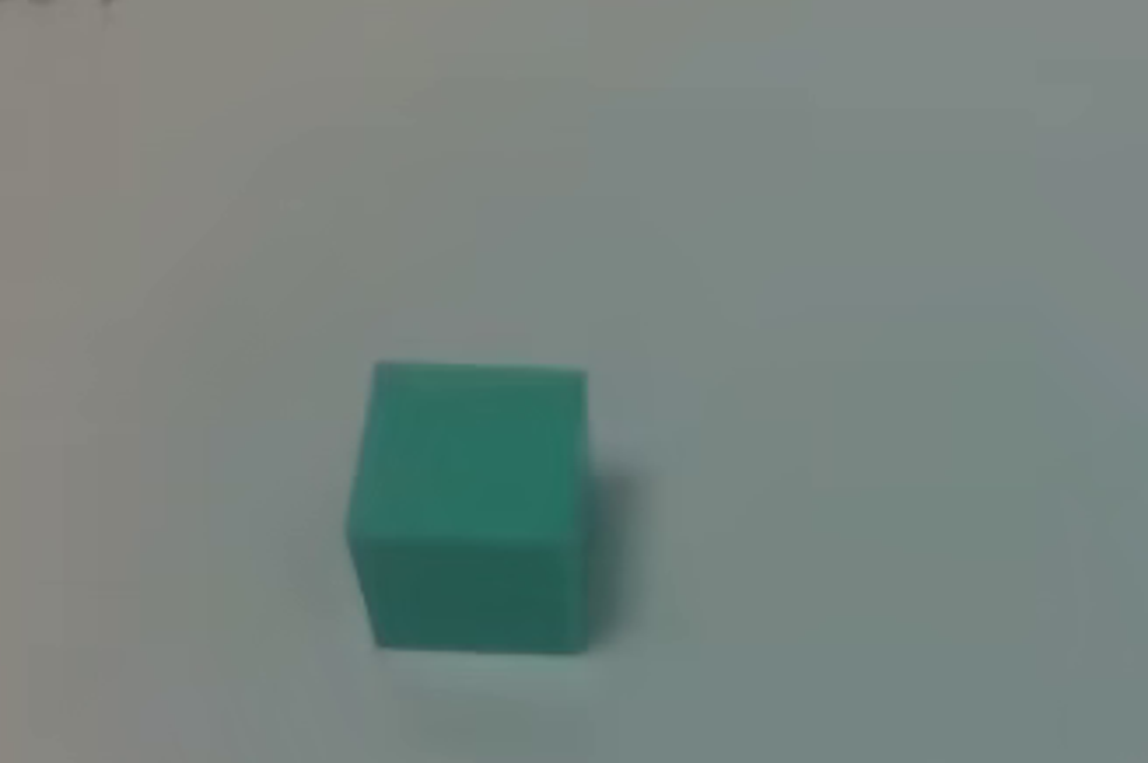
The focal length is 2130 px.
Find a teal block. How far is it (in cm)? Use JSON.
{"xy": [474, 502], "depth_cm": 37.7}
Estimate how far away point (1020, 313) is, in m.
0.462
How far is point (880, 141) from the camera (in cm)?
49.1
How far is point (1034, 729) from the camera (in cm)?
40.0
